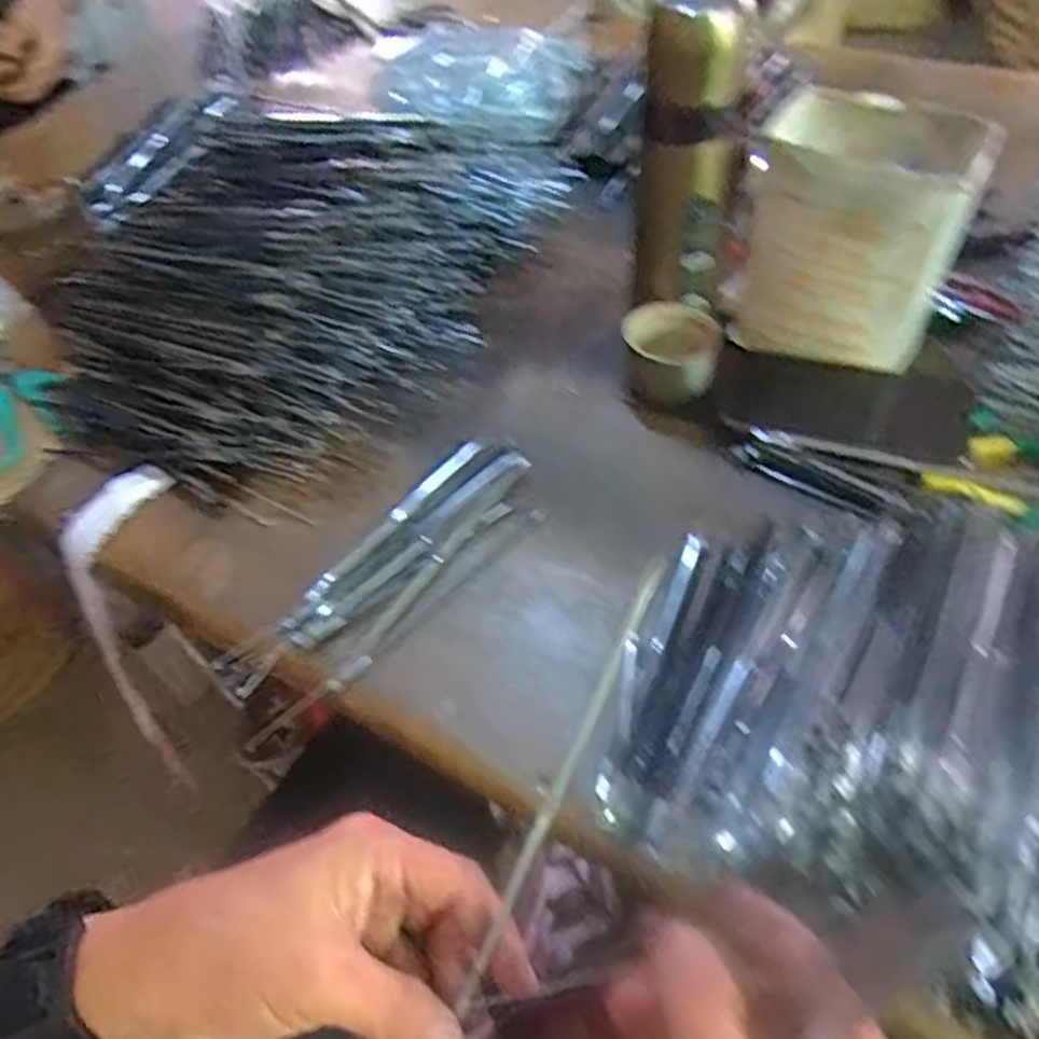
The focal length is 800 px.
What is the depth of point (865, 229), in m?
0.48
